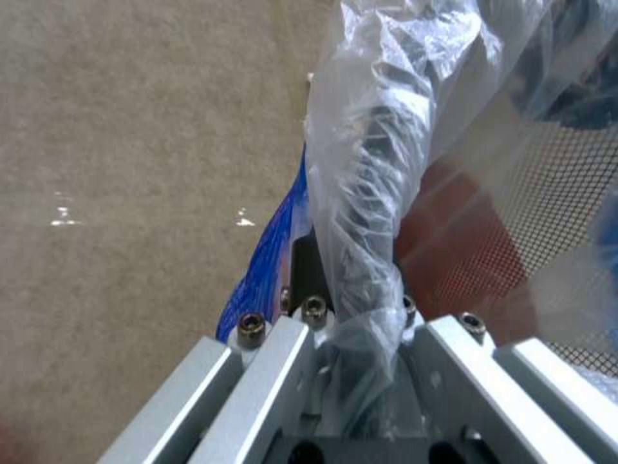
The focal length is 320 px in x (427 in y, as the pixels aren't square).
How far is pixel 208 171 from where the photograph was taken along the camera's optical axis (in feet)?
1.74

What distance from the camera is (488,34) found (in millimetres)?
109

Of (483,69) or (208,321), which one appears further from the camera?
(208,321)

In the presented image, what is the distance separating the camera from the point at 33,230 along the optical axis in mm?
400

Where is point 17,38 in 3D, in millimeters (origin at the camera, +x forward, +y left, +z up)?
(516, 484, 239)

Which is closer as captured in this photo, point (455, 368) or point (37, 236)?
point (455, 368)

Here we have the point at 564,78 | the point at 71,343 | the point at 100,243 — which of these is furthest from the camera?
the point at 100,243

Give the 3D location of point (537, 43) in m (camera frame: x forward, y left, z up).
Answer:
(0.130, -0.095, 0.059)

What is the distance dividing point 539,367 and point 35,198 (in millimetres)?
547

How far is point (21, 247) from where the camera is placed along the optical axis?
1.271ft

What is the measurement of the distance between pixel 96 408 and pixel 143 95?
1.285 ft

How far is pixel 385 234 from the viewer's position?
0.09m

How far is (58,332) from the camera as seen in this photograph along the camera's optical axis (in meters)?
0.36

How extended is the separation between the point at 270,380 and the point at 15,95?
0.62m

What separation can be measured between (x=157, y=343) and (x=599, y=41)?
1.448 feet

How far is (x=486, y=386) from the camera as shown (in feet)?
0.21

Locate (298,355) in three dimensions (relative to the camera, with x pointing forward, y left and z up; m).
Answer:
(0.077, 0.003, -0.023)

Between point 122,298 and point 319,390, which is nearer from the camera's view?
point 319,390

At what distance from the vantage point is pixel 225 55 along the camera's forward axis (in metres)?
0.68

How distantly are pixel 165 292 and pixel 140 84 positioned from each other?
315 millimetres

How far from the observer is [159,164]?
50.4cm

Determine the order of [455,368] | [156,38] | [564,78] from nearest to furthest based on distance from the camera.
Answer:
[455,368]
[564,78]
[156,38]
